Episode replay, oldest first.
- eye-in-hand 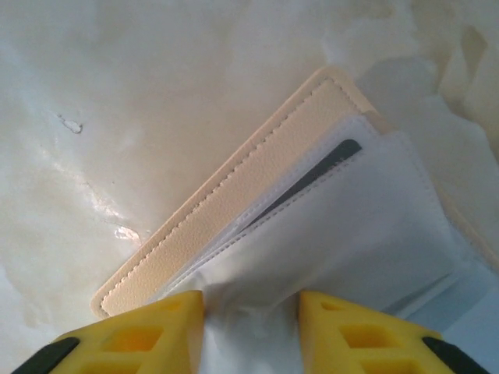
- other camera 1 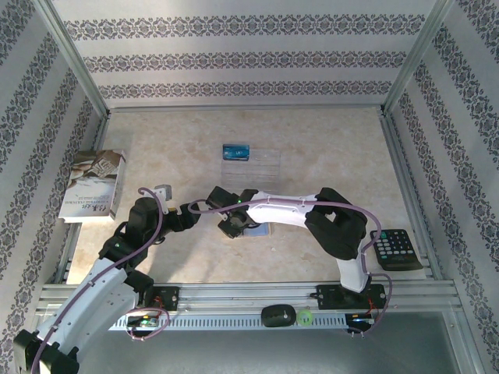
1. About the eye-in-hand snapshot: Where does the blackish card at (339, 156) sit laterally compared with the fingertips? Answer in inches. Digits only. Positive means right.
+0.9
